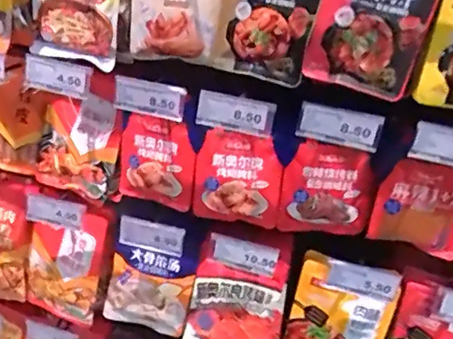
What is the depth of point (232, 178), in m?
0.775
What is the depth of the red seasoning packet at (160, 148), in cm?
82.6
